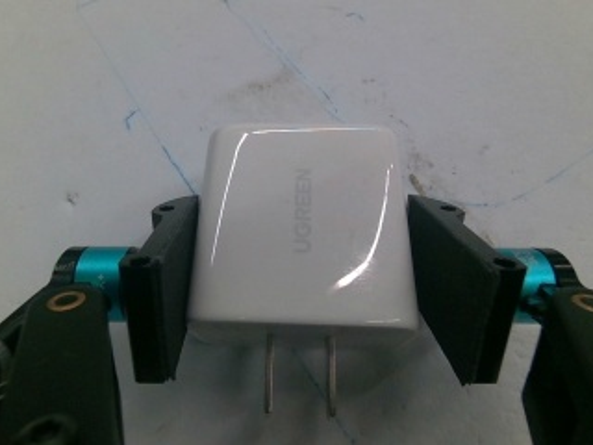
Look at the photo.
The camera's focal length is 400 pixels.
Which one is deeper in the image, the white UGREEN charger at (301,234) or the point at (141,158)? the point at (141,158)
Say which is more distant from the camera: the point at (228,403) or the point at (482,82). the point at (482,82)
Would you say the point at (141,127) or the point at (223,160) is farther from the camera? the point at (141,127)
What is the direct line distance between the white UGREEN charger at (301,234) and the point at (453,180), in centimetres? about 6.4 centimeters
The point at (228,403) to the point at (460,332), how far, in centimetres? about 5.6 centimeters
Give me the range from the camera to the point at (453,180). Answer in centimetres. about 12.6 centimeters
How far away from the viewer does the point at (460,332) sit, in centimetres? about 7.6 centimeters
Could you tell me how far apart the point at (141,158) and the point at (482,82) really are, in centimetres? about 11.9 centimeters
